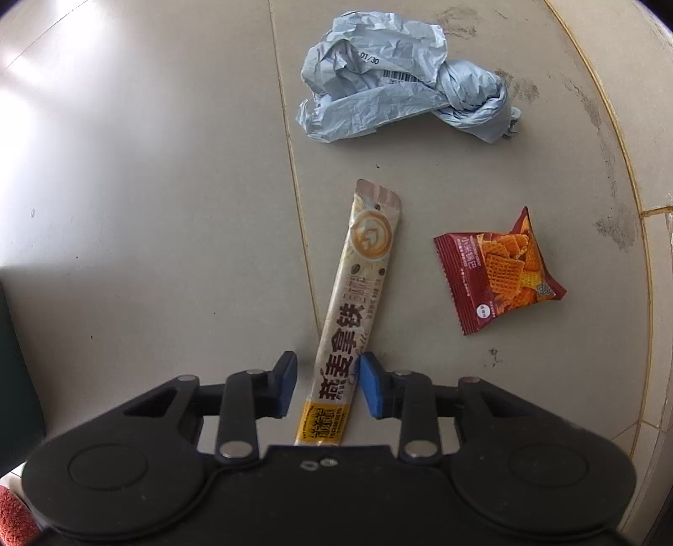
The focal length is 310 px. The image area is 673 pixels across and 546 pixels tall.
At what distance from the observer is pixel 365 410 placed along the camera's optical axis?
16.0 cm

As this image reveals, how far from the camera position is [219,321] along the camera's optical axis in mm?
159

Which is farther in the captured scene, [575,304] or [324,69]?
[575,304]

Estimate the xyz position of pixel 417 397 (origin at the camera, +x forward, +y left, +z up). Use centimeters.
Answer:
(8.2, -2.3, -3.0)

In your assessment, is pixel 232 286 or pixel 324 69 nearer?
pixel 324 69

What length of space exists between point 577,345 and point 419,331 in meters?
0.112

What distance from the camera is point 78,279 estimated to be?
0.527 feet

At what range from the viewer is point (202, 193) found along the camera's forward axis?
0.518 feet

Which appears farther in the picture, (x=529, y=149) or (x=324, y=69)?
(x=529, y=149)

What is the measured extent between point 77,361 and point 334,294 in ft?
0.599

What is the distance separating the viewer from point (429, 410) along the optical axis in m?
0.074

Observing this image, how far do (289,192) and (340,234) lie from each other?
3.4cm

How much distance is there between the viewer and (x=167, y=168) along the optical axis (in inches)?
6.21

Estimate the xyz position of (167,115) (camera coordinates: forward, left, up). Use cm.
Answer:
(15.6, 10.1, 10.7)

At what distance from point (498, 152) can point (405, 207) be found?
0.069 meters

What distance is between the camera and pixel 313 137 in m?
0.151

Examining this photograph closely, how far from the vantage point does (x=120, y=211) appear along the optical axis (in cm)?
15.9

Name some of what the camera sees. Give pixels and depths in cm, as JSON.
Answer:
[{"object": "long cream coffee sachet", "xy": [358, 286], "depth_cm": 15.0}, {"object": "red snack packet", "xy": [501, 273], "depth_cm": 14.1}, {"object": "crumpled blue-grey bag", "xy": [396, 80], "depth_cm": 13.0}]
